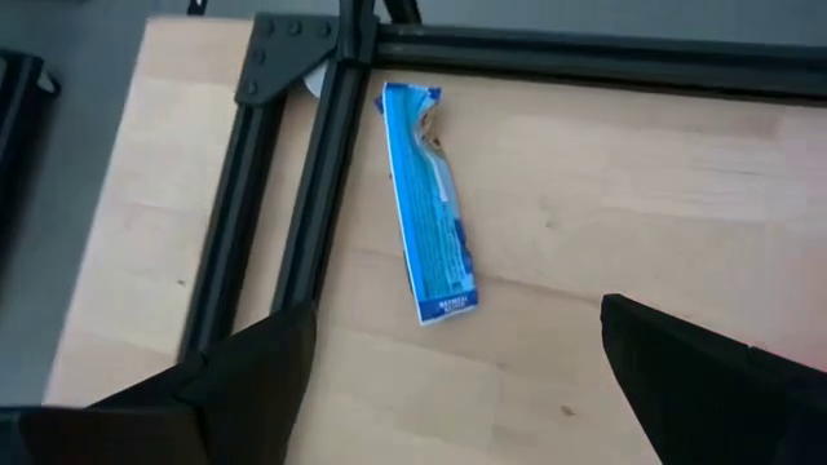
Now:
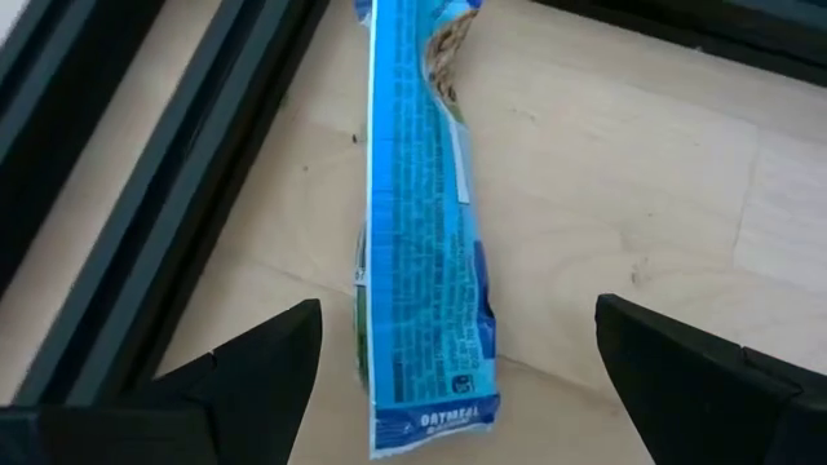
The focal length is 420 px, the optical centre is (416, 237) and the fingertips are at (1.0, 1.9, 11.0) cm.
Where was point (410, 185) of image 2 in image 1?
[416, 198]
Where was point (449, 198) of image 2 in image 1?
[436, 200]
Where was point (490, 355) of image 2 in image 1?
[469, 272]
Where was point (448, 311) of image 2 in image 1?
[445, 253]
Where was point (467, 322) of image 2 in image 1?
[456, 257]
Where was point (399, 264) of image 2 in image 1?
[418, 235]
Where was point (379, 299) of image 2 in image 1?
[411, 252]
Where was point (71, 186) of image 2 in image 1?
[261, 227]
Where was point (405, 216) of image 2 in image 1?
[416, 212]
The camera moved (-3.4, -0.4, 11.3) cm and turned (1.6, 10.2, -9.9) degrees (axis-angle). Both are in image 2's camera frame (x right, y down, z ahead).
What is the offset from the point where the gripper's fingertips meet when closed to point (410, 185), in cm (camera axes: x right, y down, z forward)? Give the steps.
In image 1: (416, 198)
Lens distortion: small
Corrected for the turn = (416, 198) rotated by (-1.6, -10.2, 9.9) degrees = (347, 203)
Shift in x = 347 - 410 = -63 px
Pixels from centre = 347 - 416 = -69 px
Depth = (focal length · move right - pixels from centre · move ahead) / shift = (420 · (-3.4) - (-69) · 11.3) / (-63) = (-1428 - (-779.7)) / (-63) = -648.3 / (-63) = 10.3 cm
Right of the camera = (x - centre x) · depth / focal length = (410 - 416) · 10.3 / 420 = -0.1 cm
Down from the camera = (y - centre y) · depth / focal length = (185 - 237) · 10.3 / 420 = -1.3 cm
From the fingertips = (right, down, depth) - fingertips = (-0.1, -1.3, 10.3) - (1.0, 1.9, 11.0) = (-1.1, -3.2, -0.7) cm
Would closing now pinch that exact spot? no
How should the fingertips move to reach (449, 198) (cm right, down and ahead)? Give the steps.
In image 1: (436, 200)
Lens distortion: small
Corrected for the turn = (436, 200) rotated by (-1.6, -10.2, 9.9) degrees = (366, 209)
Shift in x = 366 - 449 = -83 px
Pixels from centre = 366 - 416 = -50 px
Depth = (focal length · move right - pixels from centre · move ahead) / shift = (420 · (-3.4) - (-50) · 11.3) / (-83) = (-1428 - (-565)) / (-83) = -863 / (-83) = 10.4 cm
Right of the camera = (x - centre x) · depth / focal length = (449 - 416) · 10.4 / 420 = 0.8 cm
Down from the camera = (y - centre y) · depth / focal length = (198 - 237) · 10.4 / 420 = -1.0 cm
From the fingertips = (right, down, depth) - fingertips = (0.8, -1.0, 10.4) - (1.0, 1.9, 11.0) = (-0.2, -2.9, -0.6) cm
Would closing now pinch that exact spot? no
